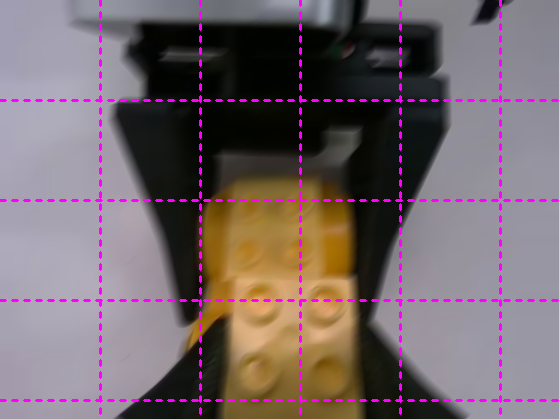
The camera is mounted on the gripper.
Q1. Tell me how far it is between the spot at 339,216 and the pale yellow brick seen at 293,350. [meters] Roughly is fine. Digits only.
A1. 0.05

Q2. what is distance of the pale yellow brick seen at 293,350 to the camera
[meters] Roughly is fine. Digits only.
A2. 0.08

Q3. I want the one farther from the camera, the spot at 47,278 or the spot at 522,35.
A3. spot at 522,35

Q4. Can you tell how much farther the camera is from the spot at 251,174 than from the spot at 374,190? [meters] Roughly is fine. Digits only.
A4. 0.07

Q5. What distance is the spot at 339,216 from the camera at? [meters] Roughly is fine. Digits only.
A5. 0.12

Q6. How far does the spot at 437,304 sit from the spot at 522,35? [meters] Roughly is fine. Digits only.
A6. 0.20

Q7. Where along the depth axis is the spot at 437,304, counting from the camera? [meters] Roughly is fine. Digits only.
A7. 0.14

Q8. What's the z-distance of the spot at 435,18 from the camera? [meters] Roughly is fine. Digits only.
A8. 0.23

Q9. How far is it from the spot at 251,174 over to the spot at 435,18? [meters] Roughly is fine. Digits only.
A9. 0.18

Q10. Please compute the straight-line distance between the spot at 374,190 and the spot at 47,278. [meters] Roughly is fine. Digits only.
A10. 0.15

